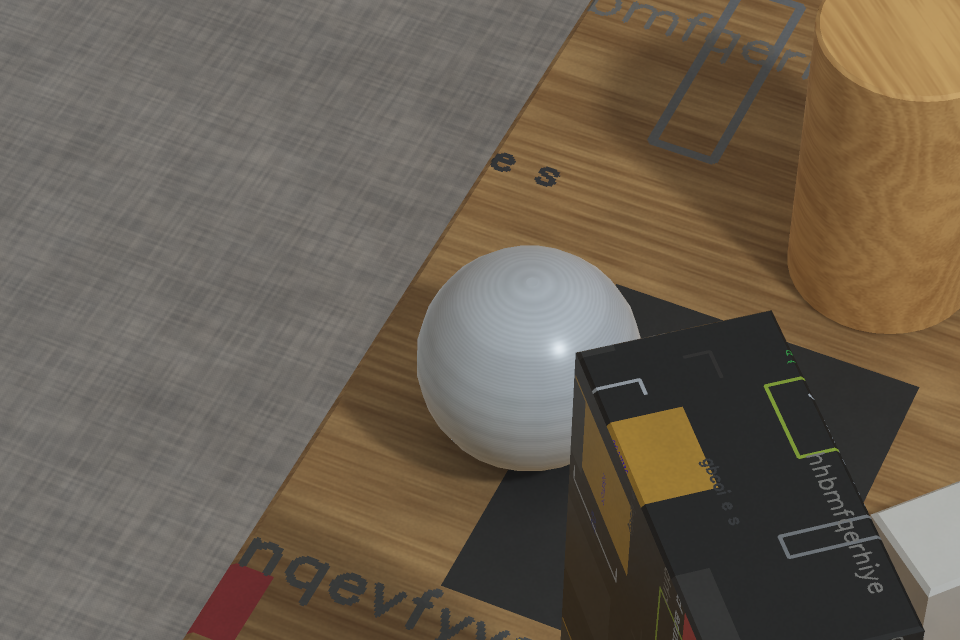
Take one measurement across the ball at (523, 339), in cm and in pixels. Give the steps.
Real size ≈ 5.6 cm
Opposite edges: (462, 449), (572, 254)
Size in pixels = √((572 − 462)² + (449 − 254)²) = 224 px
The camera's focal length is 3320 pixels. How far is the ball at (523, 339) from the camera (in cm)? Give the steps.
Depth = focal length × real size ÷ size in pixels = 3320 × 5.6 ÷ 224 = 83.0 cm
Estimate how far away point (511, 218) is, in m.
0.905
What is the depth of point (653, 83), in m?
0.941
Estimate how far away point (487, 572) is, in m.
0.825
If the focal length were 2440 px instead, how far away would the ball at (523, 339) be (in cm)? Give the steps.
Depth = focal length × real size ÷ size in pixels = 2440 × 5.6 ÷ 224 = 61.0 cm
